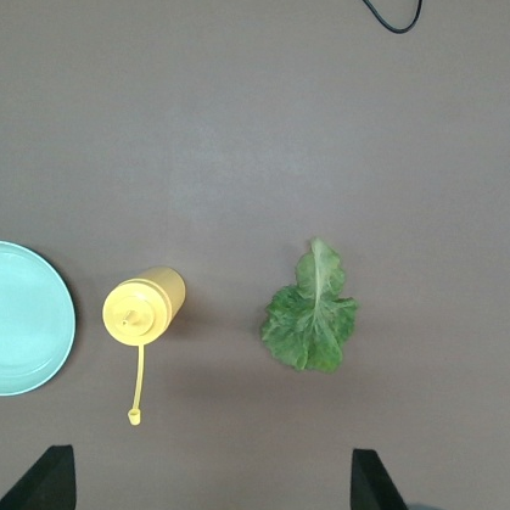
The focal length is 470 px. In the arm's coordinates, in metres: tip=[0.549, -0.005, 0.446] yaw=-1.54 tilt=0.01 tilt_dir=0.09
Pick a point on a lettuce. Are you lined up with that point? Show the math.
Lettuce: pixel (309, 317)
Where the gripper would land: (237, 300)
Error right in the picture ~ 0.090 m
Error up in the picture ~ -0.020 m
Picture right, in the arm's axes = (cos(yaw), sin(yaw)) = (cos(-1.54), sin(-1.54)) = (0.031, -1.000)
Picture up, in the arm's axes = (-sin(yaw), cos(yaw)) = (1.000, 0.031)
Move = error right * picture right + error up * picture up = 0.090 * (0.031, -1.000) + (-0.020) * (1.000, 0.031) = (-0.017, -0.091) m
New position = tip + move = (0.549, -0.005) + (-0.017, -0.091) = (0.532, -0.096) m
Distance to move = sqrt((-0.017)**2 + (-0.091)**2) = 0.093 m
Lined up (within 0.02 m)? 0.093 >= 0.02, so no
